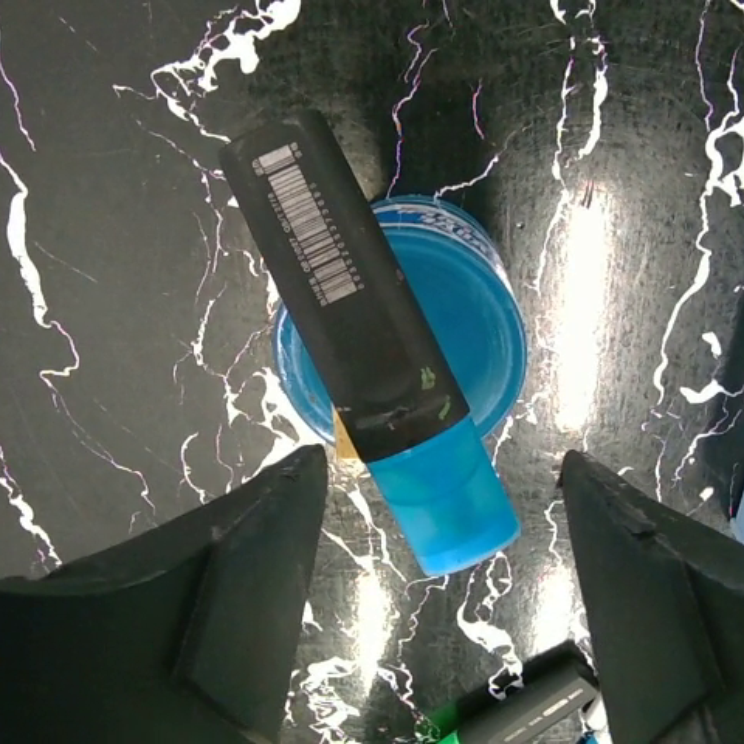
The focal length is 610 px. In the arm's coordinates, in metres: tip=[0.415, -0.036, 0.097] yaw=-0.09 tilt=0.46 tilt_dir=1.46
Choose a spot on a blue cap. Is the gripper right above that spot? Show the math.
Blue cap: pixel (447, 499)
Going straight down, the gripper lands at: (445, 456)
Gap right in the image ≈ 0.000 m
Gap up in the image ≈ -0.005 m
Image right, in the arm's axes = (cos(yaw), sin(yaw)) = (cos(-0.09), sin(-0.09)) = (0.996, -0.090)
Image up, in the arm's axes = (-sin(yaw), cos(yaw)) = (0.090, 0.996)
Move = gap right * image right + gap up * image up = 0.000 * (0.996, -0.090) + (-0.005) * (0.090, 0.996) = (0.000, -0.005) m
Goal = tip + move = (0.415, -0.036) + (0.000, -0.005) = (0.415, -0.041) m
Distance to move = sqrt(0.000^2 + (-0.005)^2) = 0.005 m
Lined up (within 0.02 m)? 0.005 < 0.02, so yes
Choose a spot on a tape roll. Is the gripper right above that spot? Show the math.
Tape roll: pixel (475, 287)
Going straight down, the gripper lands at: (445, 456)
Gap right in the image ≈ 0.008 m
Gap up in the image ≈ 0.039 m
Image right, in the arm's axes = (cos(yaw), sin(yaw)) = (cos(-0.09), sin(-0.09)) = (0.996, -0.090)
Image up, in the arm's axes = (-sin(yaw), cos(yaw)) = (0.090, 0.996)
Move = gap right * image right + gap up * image up = 0.008 * (0.996, -0.090) + 0.039 * (0.090, 0.996) = (0.011, 0.038) m
Goal = tip + move = (0.415, -0.036) + (0.011, 0.038) = (0.426, 0.002) m
Distance to move = sqrt(0.011^2 + 0.038^2) = 0.040 m
Lined up (within 0.02 m)? 0.040 >= 0.02, so no
